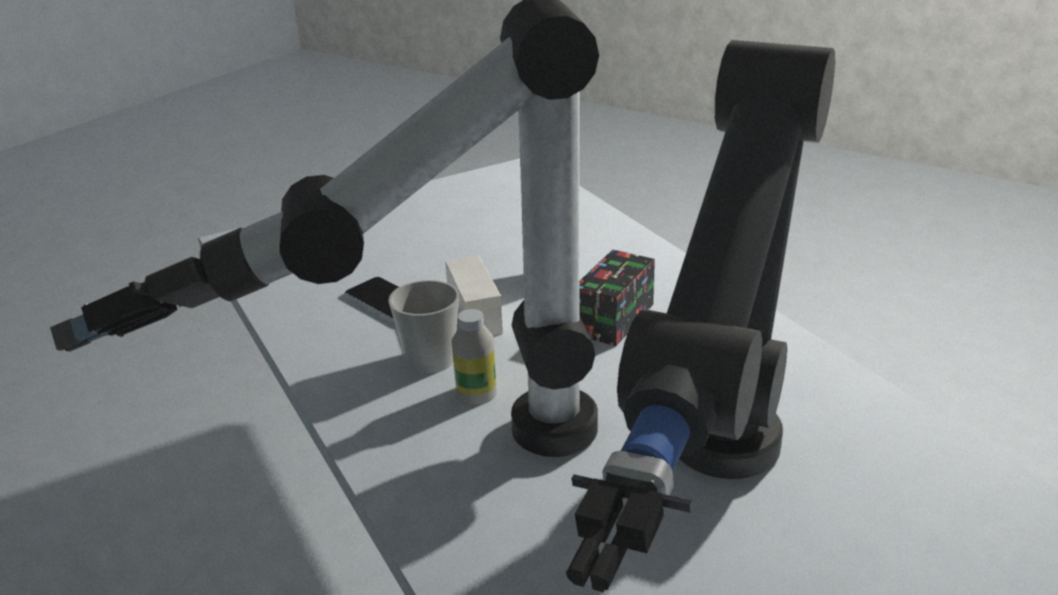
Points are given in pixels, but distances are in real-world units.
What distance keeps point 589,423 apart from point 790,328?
37.6 cm

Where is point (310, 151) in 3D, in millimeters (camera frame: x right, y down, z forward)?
(-856, -571, 3784)

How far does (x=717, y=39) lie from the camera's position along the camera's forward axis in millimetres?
3697

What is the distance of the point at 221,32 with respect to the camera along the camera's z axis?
463.6cm

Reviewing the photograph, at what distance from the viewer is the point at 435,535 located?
1005 millimetres

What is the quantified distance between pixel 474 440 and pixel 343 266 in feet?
1.050

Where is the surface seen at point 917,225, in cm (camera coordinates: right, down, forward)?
(122.4, -22.8, 304.2)

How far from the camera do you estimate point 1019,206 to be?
10.276ft

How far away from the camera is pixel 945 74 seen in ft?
10.755

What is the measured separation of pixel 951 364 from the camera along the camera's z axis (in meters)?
2.380

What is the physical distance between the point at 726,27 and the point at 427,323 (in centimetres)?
280.4

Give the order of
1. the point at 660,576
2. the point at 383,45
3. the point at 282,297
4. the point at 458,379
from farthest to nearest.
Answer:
the point at 383,45
the point at 282,297
the point at 458,379
the point at 660,576

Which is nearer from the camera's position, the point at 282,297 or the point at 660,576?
the point at 660,576

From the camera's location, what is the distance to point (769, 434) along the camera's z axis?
1.073 metres

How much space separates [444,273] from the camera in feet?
4.904

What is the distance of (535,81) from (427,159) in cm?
12.3

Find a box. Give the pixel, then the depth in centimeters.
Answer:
[476, 290], 132.1 centimeters

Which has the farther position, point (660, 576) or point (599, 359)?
point (599, 359)
